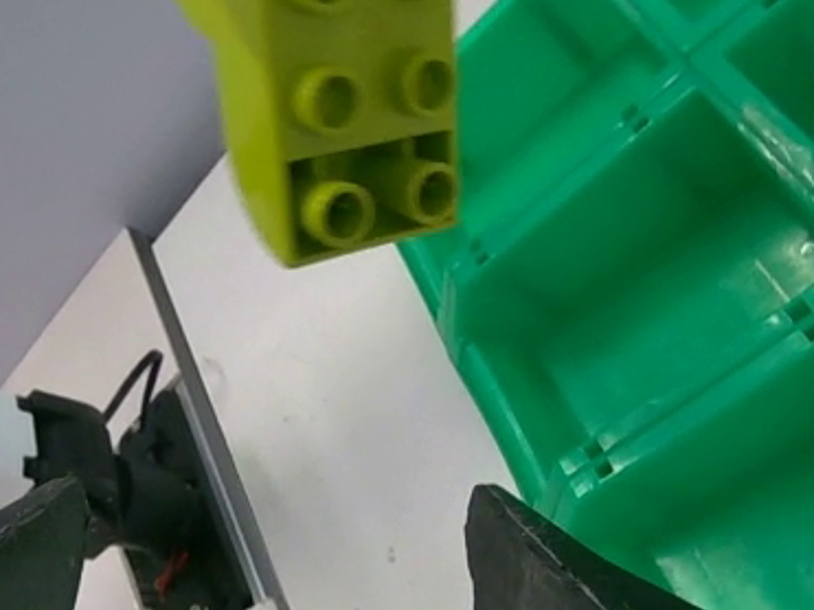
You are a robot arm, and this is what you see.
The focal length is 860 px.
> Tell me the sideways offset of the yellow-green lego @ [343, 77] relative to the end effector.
Right by 0.4 inches.
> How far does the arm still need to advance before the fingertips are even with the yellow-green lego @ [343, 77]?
1.1 inches.
